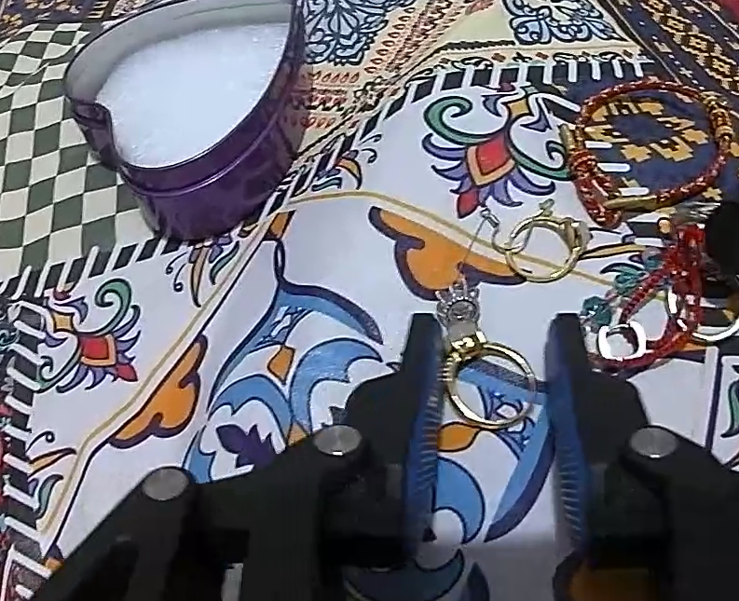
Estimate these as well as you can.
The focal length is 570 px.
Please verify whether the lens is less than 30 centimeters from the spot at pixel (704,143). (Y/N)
Y

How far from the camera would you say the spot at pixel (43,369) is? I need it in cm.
About 16.7 centimeters

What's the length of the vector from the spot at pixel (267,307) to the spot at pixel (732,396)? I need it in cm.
About 11.6 centimeters

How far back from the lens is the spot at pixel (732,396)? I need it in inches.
About 4.2 inches

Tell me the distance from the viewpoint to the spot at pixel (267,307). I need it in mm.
About 154 millimeters

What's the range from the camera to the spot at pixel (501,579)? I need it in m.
About 0.095 meters

